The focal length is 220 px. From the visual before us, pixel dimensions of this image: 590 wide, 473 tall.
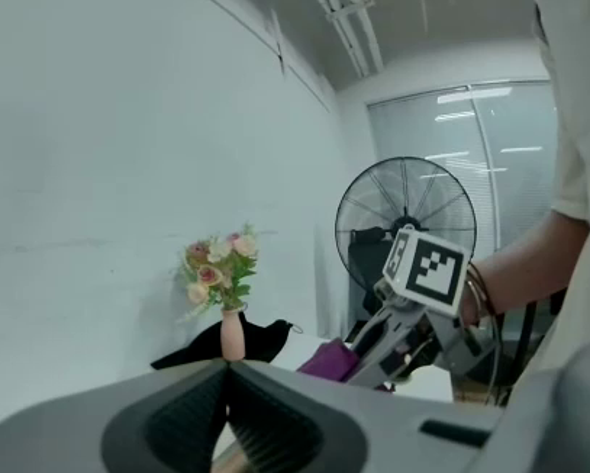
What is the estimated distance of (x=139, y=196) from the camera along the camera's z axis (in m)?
0.411

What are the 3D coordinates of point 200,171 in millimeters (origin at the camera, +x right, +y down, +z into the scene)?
(-266, -194, 585)

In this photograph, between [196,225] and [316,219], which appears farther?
[316,219]

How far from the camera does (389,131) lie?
7.376ft

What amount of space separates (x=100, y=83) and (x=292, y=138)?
3.146ft

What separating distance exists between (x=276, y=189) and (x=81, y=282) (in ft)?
2.660

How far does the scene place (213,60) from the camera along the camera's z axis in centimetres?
67.2

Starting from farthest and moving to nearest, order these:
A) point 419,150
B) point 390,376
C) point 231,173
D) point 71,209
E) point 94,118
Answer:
1. point 419,150
2. point 231,173
3. point 94,118
4. point 71,209
5. point 390,376

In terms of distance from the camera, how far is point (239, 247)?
1.260ft

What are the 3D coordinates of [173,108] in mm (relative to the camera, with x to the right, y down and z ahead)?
(-319, -374, 506)

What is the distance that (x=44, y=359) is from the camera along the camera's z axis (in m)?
0.190

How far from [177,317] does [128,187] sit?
344 mm

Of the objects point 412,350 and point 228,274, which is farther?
point 228,274

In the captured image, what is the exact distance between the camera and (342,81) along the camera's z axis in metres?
2.321

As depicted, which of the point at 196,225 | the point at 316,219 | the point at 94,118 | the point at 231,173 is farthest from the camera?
the point at 316,219

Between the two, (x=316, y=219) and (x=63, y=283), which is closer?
(x=63, y=283)

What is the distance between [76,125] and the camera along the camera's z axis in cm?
27.8

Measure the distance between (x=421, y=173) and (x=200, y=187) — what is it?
3.775 feet

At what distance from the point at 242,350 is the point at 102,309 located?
338mm

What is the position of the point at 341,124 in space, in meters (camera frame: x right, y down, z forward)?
(0.549, -1.227, 2.362)

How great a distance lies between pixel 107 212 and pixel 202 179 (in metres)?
0.296

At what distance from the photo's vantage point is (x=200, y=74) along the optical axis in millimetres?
609

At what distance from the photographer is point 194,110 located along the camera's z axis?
22.74 inches
